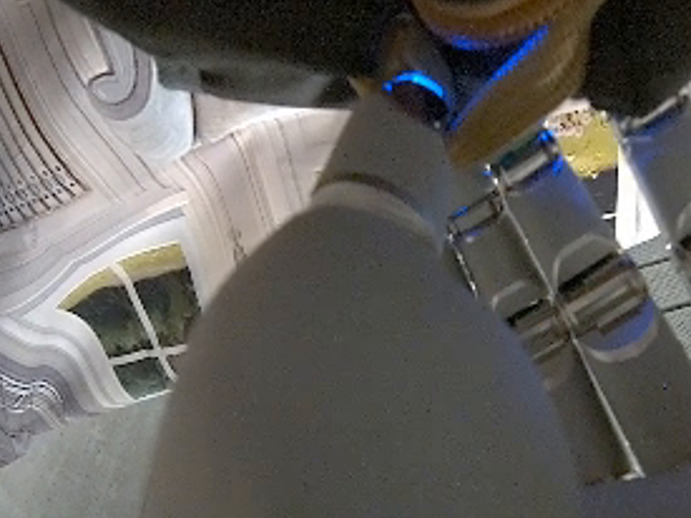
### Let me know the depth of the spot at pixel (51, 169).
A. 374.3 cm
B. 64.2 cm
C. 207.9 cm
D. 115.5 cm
B

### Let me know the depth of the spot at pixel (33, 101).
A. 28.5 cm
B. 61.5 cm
B

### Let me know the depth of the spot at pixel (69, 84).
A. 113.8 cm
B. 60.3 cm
B

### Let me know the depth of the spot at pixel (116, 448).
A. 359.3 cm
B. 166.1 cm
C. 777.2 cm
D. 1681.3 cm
B

